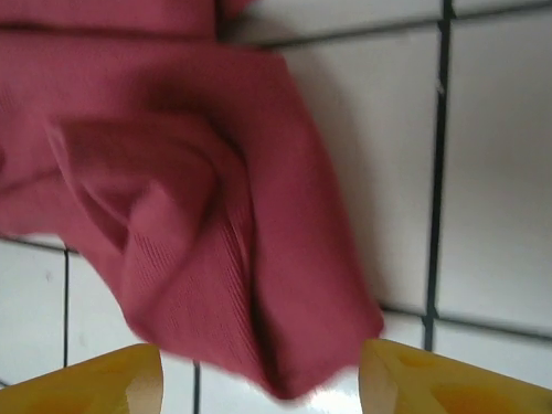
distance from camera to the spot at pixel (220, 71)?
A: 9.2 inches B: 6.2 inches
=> B
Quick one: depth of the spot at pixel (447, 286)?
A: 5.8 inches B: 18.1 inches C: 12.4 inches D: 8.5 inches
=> A
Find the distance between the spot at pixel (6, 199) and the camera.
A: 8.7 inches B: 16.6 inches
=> A
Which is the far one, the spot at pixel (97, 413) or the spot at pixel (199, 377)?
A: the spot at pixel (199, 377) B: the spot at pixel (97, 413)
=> A
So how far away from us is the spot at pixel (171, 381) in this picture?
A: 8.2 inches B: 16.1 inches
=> A
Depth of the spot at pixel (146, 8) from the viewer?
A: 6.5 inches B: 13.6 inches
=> A
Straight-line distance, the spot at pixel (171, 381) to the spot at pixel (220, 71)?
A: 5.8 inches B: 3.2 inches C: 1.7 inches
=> A
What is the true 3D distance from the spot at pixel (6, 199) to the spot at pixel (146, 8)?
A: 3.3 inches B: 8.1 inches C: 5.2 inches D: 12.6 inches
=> C
